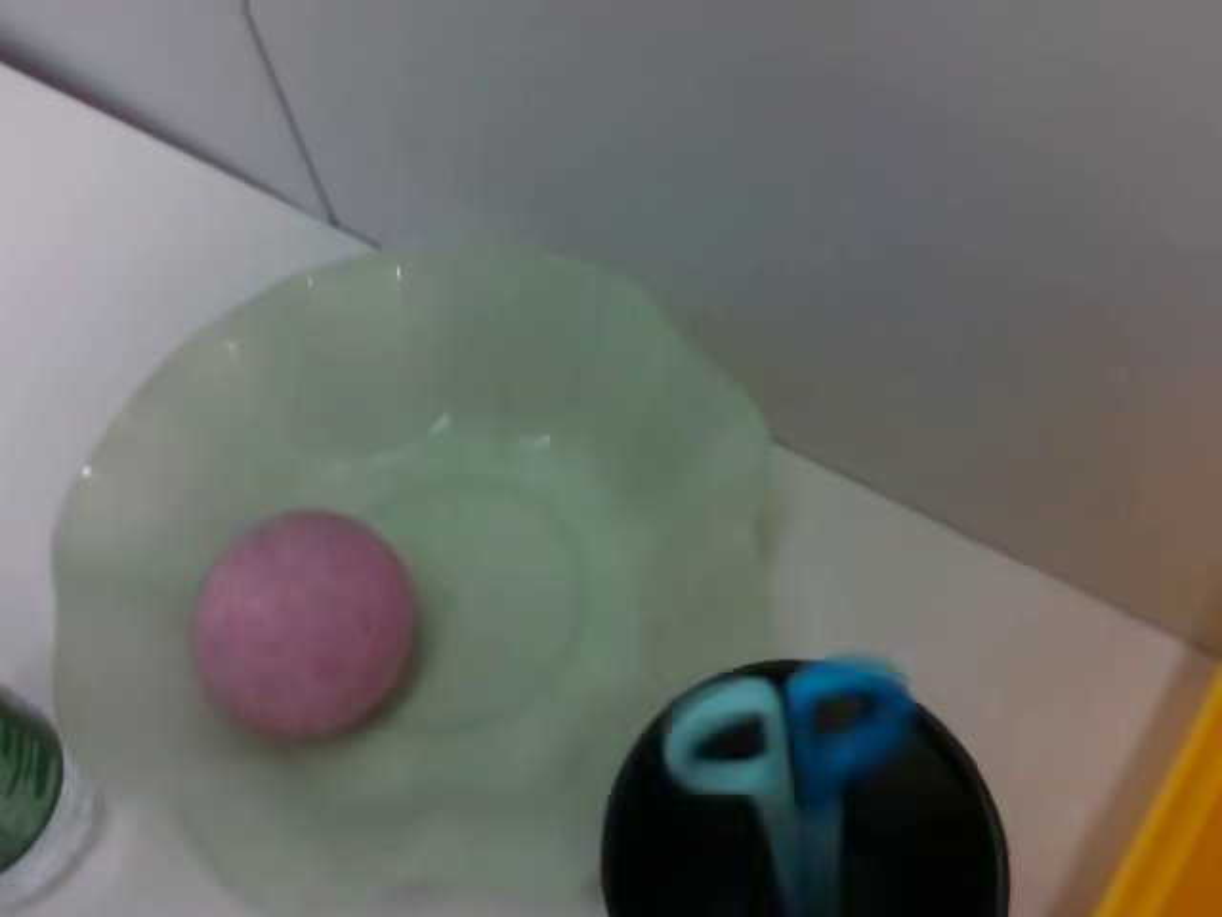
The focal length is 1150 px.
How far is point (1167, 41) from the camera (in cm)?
21.8
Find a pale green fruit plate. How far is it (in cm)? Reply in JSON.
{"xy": [632, 381], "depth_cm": 37.9}
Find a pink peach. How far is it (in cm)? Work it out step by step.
Position in the image: (302, 621)
Edge pixels: (223, 706), (385, 544)
Size in the image = sqrt((385 - 223)**2 + (706 - 544)**2) = 229 px
Real size ~ 6.4 cm
Distance = focal length * real size / size in the image = 1150 * 6.4 / 229 = 32.1 cm
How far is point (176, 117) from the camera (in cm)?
50.4
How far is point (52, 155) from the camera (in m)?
0.52
